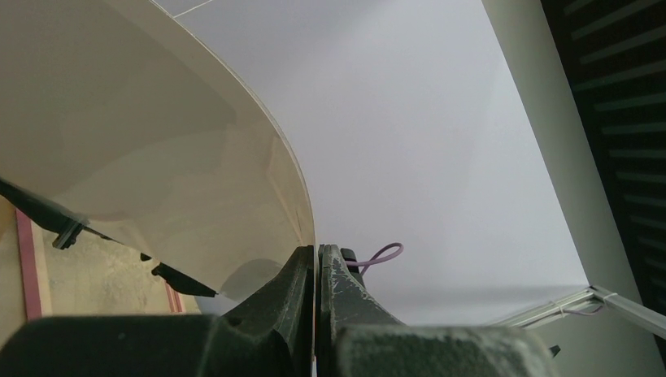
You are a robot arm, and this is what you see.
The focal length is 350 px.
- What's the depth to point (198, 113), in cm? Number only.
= 13.5
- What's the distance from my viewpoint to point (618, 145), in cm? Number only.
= 204.6
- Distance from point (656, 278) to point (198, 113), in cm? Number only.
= 303.7
